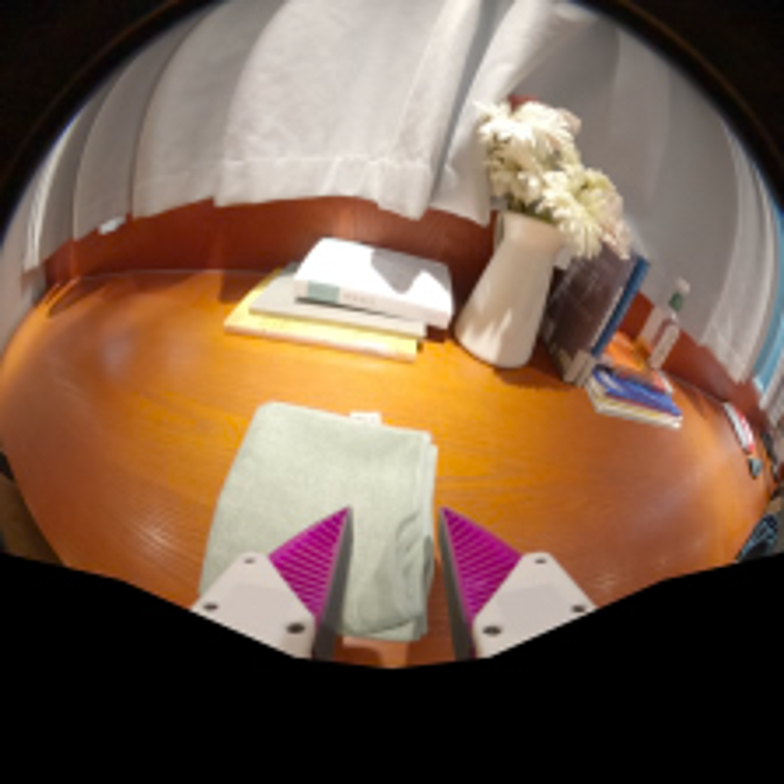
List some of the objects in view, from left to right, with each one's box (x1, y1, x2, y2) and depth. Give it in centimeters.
1. light green folded cloth: [200, 402, 438, 640], 25.9 cm
2. small book stack: [224, 238, 455, 360], 40.3 cm
3. yellow book: [224, 270, 416, 360], 38.3 cm
4. gray book: [248, 262, 427, 340], 41.5 cm
5. thick white book: [294, 238, 455, 329], 41.0 cm
6. white vase: [455, 214, 564, 368], 39.7 cm
7. small book stack: [584, 332, 682, 430], 42.1 cm
8. dark blue book: [592, 368, 682, 416], 41.6 cm
9. dark blue book: [592, 256, 651, 360], 29.1 cm

